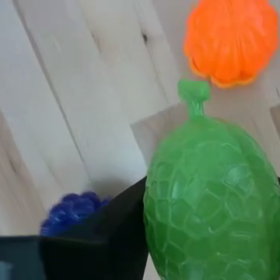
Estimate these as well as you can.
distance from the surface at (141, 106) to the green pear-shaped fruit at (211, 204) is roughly 11.9 cm
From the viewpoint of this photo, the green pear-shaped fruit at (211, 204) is 6.7 cm away.
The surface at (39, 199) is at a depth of 20.7 cm.
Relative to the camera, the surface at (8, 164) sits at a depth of 21.2 cm.
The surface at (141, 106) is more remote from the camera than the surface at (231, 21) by 5.5 cm.
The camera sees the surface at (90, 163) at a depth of 19.2 cm.
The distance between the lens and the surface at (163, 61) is 17.0 cm.
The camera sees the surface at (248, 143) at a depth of 7.5 cm.
